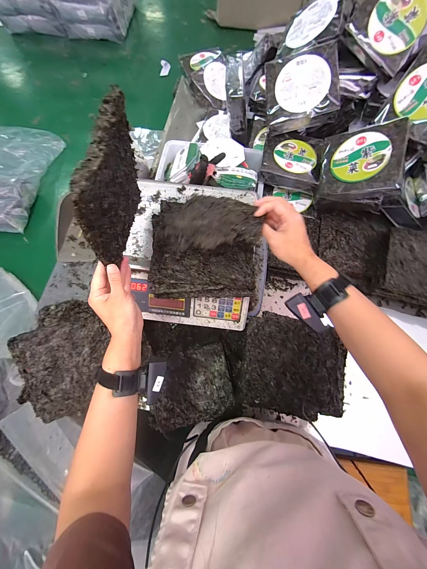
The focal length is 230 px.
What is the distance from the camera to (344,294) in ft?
1.085

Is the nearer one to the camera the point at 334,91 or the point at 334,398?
the point at 334,398

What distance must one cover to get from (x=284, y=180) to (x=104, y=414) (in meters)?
0.778

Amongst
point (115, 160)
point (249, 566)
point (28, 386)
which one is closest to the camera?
point (249, 566)

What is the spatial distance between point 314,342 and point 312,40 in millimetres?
941

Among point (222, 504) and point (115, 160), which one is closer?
point (222, 504)

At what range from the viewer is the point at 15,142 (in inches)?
77.13

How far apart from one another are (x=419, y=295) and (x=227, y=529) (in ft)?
2.510

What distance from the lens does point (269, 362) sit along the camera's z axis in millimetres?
488

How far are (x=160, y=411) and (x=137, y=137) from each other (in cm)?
210.2

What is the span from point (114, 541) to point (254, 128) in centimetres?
108.8

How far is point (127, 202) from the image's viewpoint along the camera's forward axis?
1.234ft

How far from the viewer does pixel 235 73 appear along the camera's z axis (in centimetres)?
76.7

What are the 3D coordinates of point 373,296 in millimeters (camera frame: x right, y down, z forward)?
(537, 39, 759)

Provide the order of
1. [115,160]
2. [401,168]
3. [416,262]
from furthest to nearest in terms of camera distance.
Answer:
[416,262] → [401,168] → [115,160]

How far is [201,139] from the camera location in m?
0.935

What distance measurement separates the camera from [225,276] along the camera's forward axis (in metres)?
0.421

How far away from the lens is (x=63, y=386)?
49.7 cm

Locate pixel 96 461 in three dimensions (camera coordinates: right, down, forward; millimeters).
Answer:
(-158, 239, 305)

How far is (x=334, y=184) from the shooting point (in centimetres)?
66.5

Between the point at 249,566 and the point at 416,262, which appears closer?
the point at 249,566

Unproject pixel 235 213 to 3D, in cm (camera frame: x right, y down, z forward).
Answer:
(3.8, -12.0, 38.6)

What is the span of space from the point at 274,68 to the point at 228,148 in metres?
0.255
